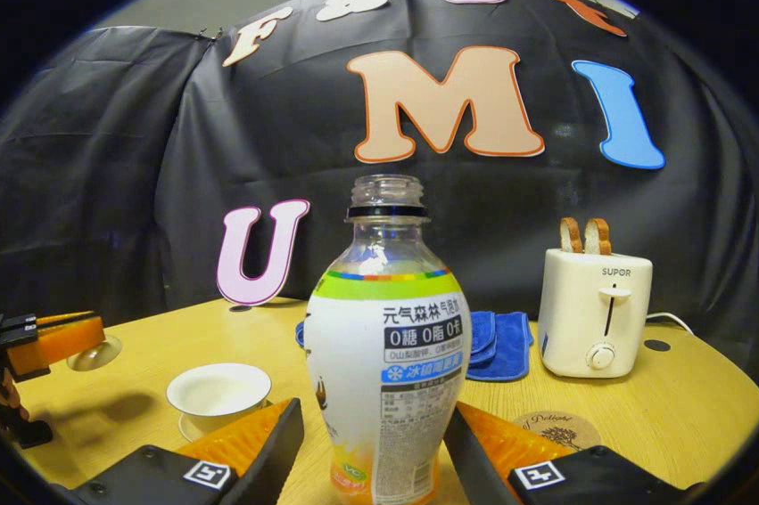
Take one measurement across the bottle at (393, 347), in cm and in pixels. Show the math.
True size: about 5.8 cm
Endpoints: (304, 347), (470, 347)
Size in pixels = 470 - 304 = 166 px
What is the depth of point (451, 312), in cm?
9.1
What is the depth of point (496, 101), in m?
0.429
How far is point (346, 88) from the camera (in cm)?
52.9
